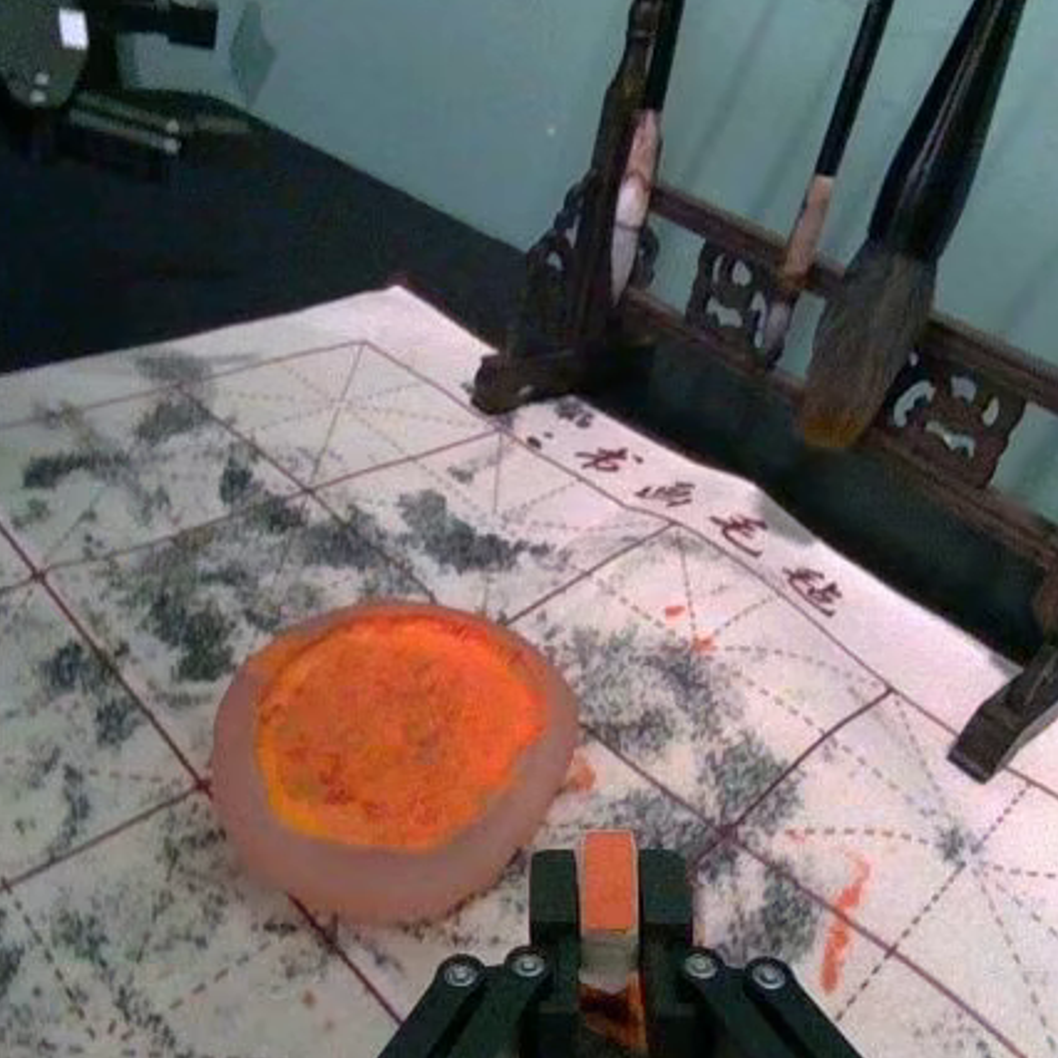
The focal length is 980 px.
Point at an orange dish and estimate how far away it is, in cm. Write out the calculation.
Position in the image: (393, 746)
Edges: (237, 675), (530, 833)
Size in the image = √((530 - 237)² + (833 - 675)²) = 333 px
Actual size ≈ 9.1 cm
Depth = focal length · actual size / size in the image = 980 · 9.1 / 333 = 26.8 cm
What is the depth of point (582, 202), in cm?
40.9
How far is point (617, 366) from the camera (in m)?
0.476
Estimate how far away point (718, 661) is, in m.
0.318
